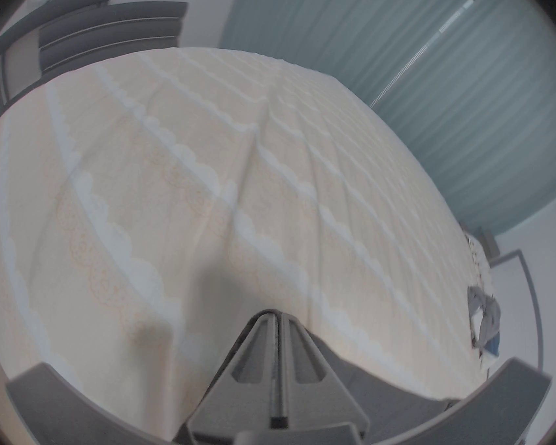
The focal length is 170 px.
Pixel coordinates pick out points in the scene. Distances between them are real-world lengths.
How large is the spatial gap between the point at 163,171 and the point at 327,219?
0.480 feet

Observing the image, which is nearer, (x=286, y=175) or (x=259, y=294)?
(x=259, y=294)

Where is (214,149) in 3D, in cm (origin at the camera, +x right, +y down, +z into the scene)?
(-5.5, -6.4, 13.6)

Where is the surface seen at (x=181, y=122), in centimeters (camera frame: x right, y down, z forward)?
(-9.2, -9.6, 13.5)

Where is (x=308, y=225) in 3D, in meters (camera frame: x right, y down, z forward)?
(0.026, 0.002, 0.147)

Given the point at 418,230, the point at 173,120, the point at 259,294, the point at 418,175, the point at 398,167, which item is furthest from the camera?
the point at 418,175

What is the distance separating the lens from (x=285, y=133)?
201 mm

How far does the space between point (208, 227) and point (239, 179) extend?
0.049 metres

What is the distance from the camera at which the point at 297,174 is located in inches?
6.76

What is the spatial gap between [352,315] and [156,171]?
0.191 m

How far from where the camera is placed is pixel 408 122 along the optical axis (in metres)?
0.971

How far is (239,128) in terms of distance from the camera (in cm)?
16.5

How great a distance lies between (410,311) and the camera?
6.60 inches

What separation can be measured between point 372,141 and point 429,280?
1.190 feet

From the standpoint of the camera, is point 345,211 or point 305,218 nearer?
point 305,218

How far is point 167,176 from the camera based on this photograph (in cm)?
10.6

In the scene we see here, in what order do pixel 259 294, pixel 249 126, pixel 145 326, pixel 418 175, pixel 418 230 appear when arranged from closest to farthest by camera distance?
pixel 145 326 → pixel 259 294 → pixel 249 126 → pixel 418 230 → pixel 418 175

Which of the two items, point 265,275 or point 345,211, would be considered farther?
point 345,211

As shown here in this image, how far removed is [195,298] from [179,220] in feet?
0.160

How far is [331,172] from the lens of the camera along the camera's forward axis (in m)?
0.207

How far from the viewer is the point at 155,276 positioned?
7.8cm

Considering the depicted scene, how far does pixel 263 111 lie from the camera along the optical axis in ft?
0.678

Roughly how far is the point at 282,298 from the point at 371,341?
0.332 ft
